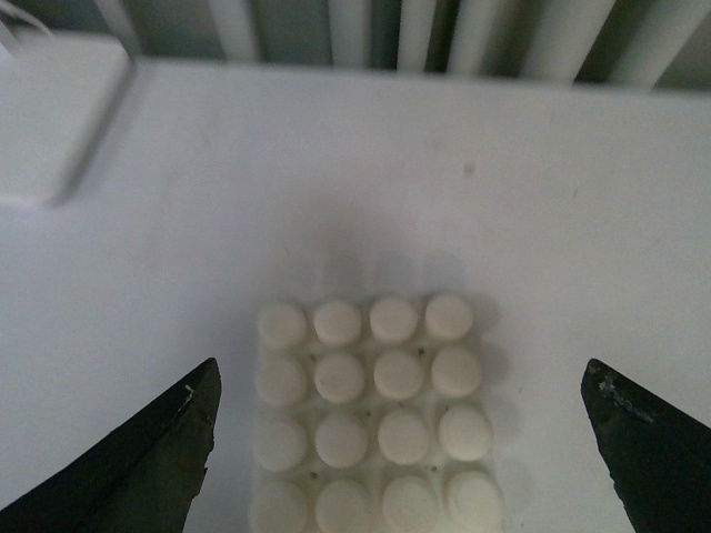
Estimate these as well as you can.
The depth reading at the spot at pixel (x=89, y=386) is 0.273 metres.
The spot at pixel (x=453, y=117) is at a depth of 0.385 metres.
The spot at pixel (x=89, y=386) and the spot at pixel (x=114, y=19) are 0.304 metres apart.
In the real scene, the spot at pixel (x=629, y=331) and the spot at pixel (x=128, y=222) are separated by 0.358 metres, point to point.
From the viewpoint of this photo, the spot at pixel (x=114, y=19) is 0.370 metres away.
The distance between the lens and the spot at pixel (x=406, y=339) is 0.267 metres.
